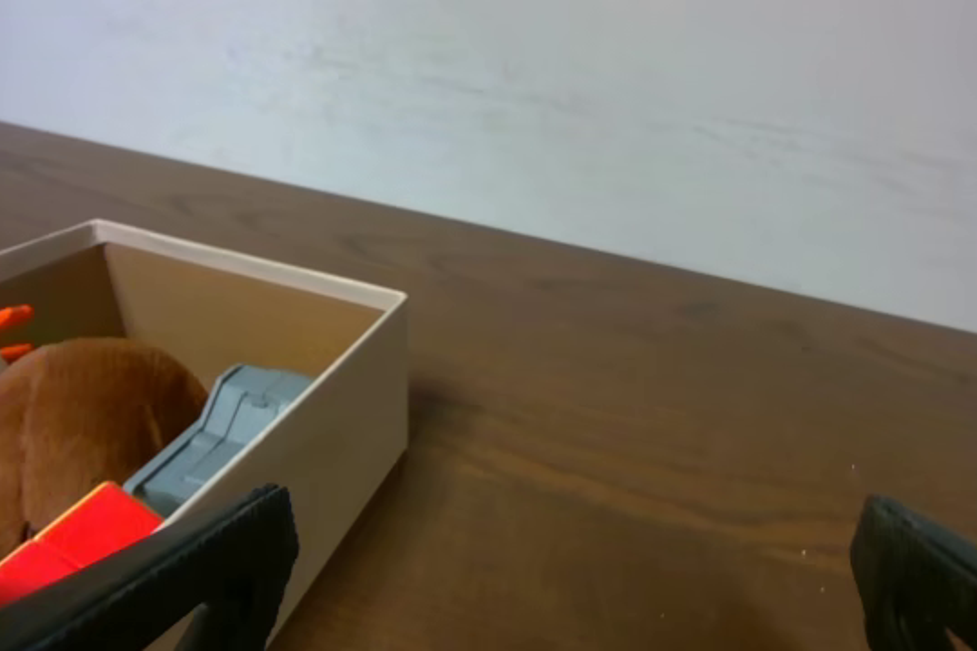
[request] Give the straight-line distance between the brown plush and the tool tip.
[reply] 22.3 cm
